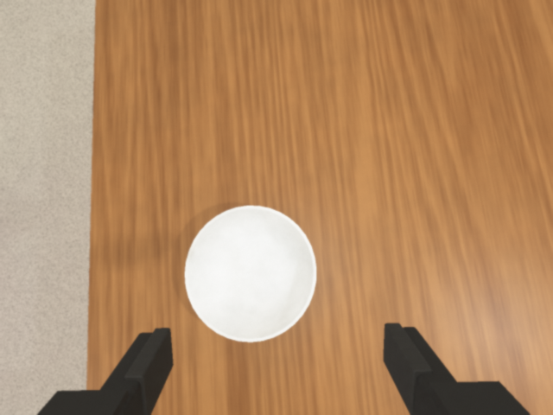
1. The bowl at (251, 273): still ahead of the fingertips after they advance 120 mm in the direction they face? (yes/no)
yes
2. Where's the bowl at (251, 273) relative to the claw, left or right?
left
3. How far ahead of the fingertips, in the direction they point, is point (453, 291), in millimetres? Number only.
238
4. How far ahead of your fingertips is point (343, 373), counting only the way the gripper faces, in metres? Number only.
0.22
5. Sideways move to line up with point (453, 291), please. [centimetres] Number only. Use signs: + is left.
-21
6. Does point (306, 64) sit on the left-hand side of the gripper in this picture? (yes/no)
no
